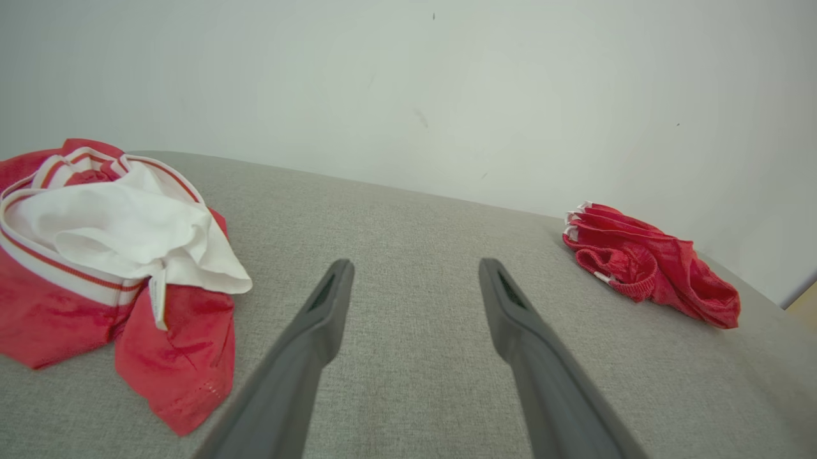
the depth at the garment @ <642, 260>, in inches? 12.8 inches.
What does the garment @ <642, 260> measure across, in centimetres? Best guess: 7.6 centimetres.
